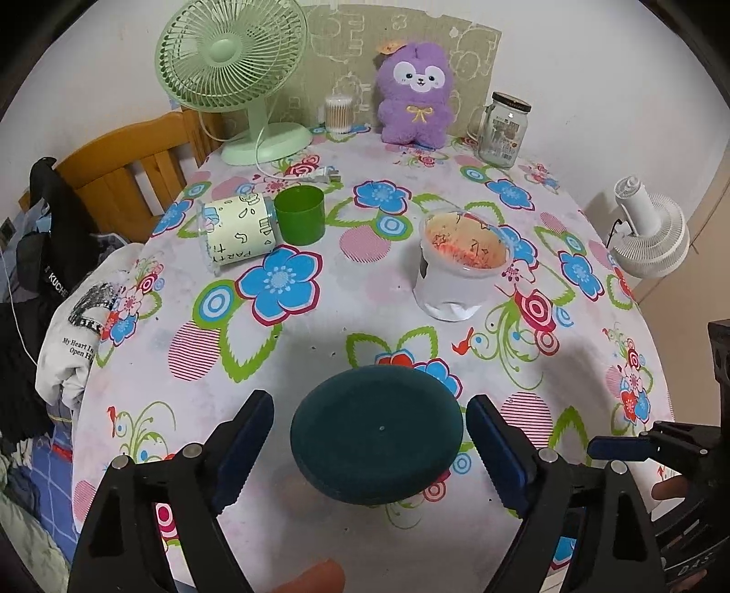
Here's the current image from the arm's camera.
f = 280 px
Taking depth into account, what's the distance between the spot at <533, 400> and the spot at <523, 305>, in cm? 10.0 cm.
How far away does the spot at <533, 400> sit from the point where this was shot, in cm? 20.1 cm.
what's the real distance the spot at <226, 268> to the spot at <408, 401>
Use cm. 24.6 cm.
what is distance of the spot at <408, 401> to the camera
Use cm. 9.5 cm.
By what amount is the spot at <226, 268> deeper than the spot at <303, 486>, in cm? 9.9 cm.
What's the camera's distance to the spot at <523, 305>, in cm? 25.4 cm.
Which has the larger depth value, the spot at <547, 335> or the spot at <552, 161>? The spot at <552, 161>.
